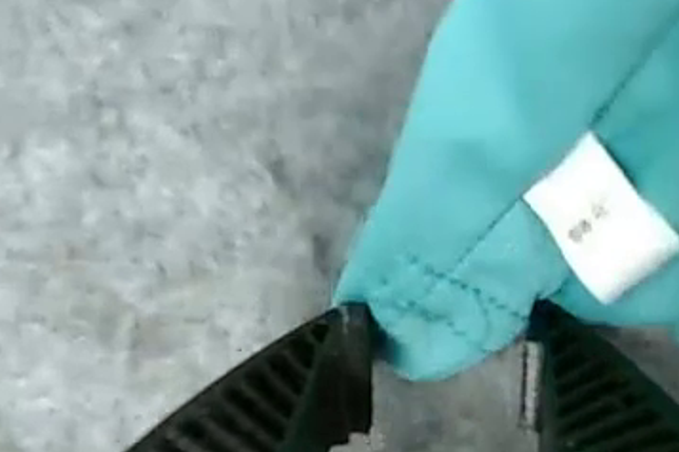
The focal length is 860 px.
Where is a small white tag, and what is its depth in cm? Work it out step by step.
Pixel: (603, 209)
Endpoints: (555, 170), (645, 276)
Size in the image = sqrt((645 - 555)^2 + (276 - 170)^2) = 139 px
Actual size: about 1.7 cm
Depth = focal length * actual size / size in the image = 860 * 1.7 / 139 = 10.5 cm
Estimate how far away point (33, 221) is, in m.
0.112
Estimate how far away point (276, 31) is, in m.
0.106
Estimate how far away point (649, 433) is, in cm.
9.4
